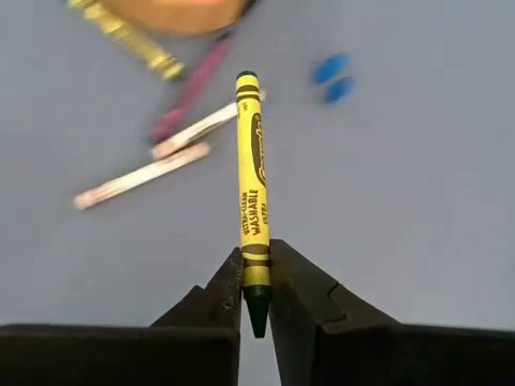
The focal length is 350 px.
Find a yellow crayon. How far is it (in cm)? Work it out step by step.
Pixel: (251, 182)
Edges: (249, 71), (258, 336)
Size in the image = √((258 - 249)² + (336 - 71)²) = 265 px
Actual size ≈ 8.1 cm
Depth = focal length × actual size / size in the image = 350 × 8.1 / 265 = 10.7 cm
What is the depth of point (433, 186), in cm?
25.2
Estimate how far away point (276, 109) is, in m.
0.23
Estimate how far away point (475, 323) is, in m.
0.24
